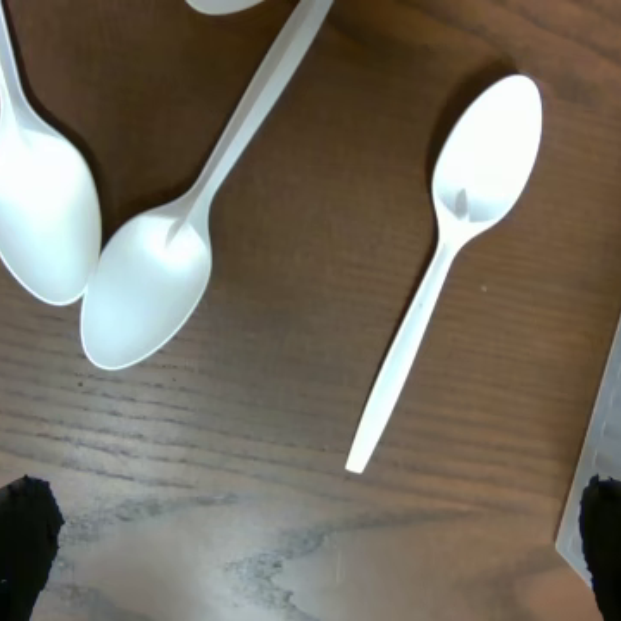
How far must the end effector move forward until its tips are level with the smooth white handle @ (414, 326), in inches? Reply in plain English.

The smooth white handle @ (414, 326) lies ahead of the gripper tips, along the gripper axis, by 5.3 in.

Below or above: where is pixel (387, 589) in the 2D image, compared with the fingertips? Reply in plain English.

Pixel (387, 589) appears below the fingertips in the 2D image.

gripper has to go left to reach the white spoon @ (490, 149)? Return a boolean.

False

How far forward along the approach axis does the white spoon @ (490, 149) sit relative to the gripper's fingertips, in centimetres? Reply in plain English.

Measured along the approach axis, the fingertips are short of the white spoon @ (490, 149) by 15.3 cm.

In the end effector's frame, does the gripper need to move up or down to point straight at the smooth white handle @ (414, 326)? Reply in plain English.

In the gripper's own frame, the vertical direction toward the smooth white handle @ (414, 326) is down.

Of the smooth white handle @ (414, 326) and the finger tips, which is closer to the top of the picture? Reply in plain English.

The smooth white handle @ (414, 326) is nearer the top of the picture than the finger tips.

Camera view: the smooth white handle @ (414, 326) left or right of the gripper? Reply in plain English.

Measured against the claw, the smooth white handle @ (414, 326) lies right.

